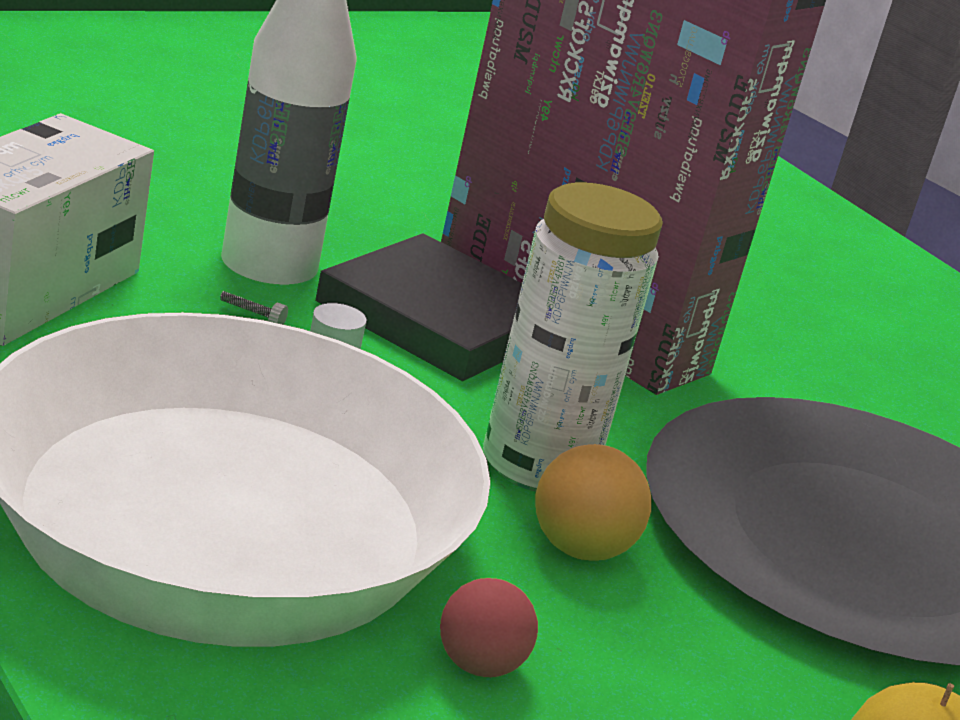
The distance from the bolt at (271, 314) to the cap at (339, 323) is 4cm.
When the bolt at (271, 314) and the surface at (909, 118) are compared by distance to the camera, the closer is the bolt at (271, 314).
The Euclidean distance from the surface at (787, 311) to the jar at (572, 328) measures 35cm.
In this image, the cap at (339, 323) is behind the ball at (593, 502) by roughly 16cm.
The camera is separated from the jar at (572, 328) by 87cm.
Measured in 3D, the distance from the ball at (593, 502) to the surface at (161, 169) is 47cm.
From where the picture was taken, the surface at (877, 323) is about 120cm away.
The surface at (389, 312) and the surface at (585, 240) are 20cm apart.
